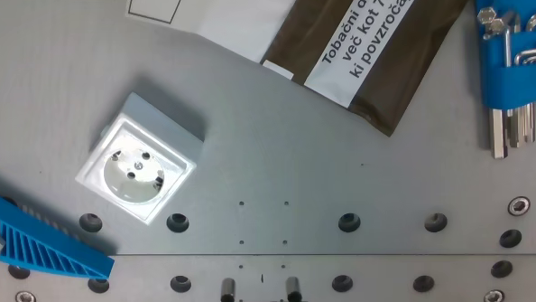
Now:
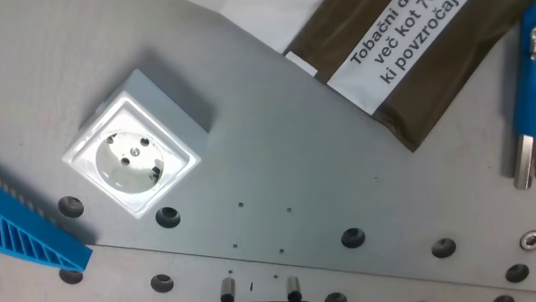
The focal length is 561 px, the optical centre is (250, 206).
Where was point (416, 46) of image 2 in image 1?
[378, 41]
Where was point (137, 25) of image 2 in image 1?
[128, 54]
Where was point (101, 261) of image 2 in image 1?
[123, 269]
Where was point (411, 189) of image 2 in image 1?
[397, 171]
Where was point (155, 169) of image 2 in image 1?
[158, 179]
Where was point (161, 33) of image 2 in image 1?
[150, 59]
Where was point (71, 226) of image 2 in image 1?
[93, 240]
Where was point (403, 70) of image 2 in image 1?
[369, 64]
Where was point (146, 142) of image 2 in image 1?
[147, 156]
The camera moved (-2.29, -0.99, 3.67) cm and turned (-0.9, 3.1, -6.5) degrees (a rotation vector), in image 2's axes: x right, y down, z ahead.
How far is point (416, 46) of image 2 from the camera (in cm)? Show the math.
Same point in image 1: (378, 41)
Lens distortion: small
Corrected for the turn = (378, 41) rotated by (0.9, -3.1, 6.5) degrees = (365, 47)
Shift in x = 365 − 416 = -51 px
Pixels from centre = 365 − 250 = 115 px
Depth = (focal length × move right − pixels from centre × move ahead) ÷ shift = (561 × (-2.29) − 115 × 3.67) ÷ (-51) = (-1284.69 − 422.05) ÷ (-51) = -1706.74 ÷ (-51) = 33.5 cm
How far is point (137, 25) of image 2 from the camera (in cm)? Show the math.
Same point in image 1: (128, 54)
Lens distortion: small
Corrected for the turn = (128, 54) rotated by (0.9, -3.1, 6.5) degrees = (114, 28)
Shift in x = 114 − 137 = -23 px
Pixels from centre = 114 − 250 = -136 px
Depth = (focal length × move right − pixels from centre × move ahead) ÷ shift = (561 × (-2.29) − (-136) × 3.67) ÷ (-23) = (-1284.69 − (-499.12)) ÷ (-23) = -785.57 ÷ (-23) = 34.2 cm
